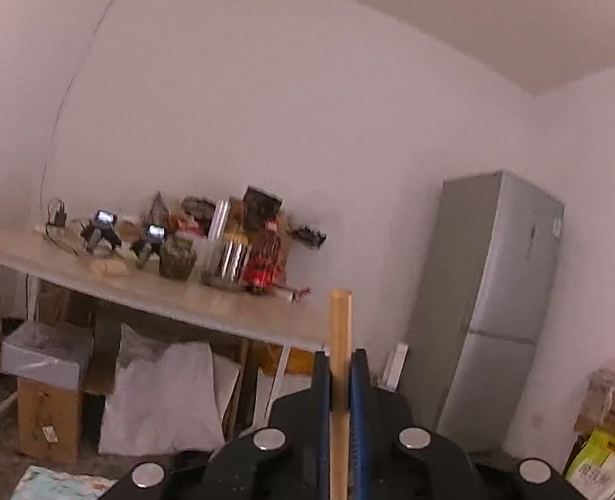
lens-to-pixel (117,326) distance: 1.60 metres.
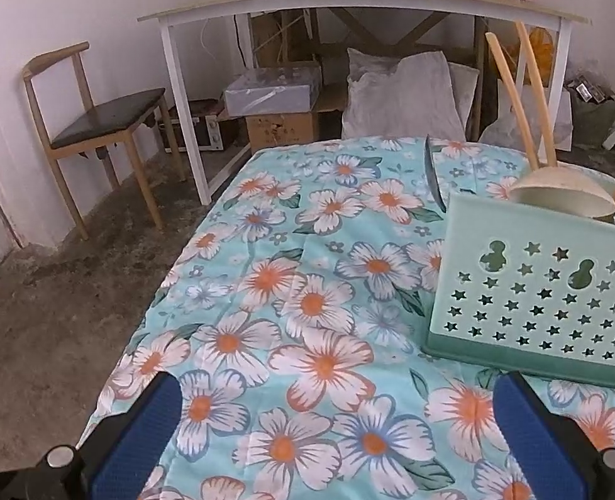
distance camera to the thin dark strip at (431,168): 0.44 metres.
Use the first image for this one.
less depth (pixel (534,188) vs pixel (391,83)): Pixel (534,188).
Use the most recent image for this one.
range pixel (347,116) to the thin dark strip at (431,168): 0.92 metres.
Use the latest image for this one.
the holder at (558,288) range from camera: 0.20 metres.
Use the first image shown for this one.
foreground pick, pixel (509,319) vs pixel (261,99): Pixel (509,319).
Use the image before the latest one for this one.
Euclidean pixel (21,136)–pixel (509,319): 2.87 metres.
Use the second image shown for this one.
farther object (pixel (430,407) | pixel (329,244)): Pixel (329,244).
